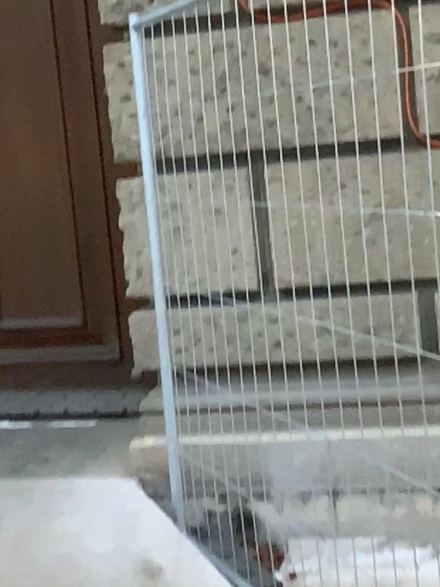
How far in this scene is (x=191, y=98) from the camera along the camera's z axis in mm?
3457

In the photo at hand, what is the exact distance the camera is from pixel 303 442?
3.34 m

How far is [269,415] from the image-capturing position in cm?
338

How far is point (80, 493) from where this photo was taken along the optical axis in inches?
173

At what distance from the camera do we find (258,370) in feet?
11.3

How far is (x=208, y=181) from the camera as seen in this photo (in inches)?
136

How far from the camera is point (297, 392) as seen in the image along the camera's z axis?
3259 millimetres
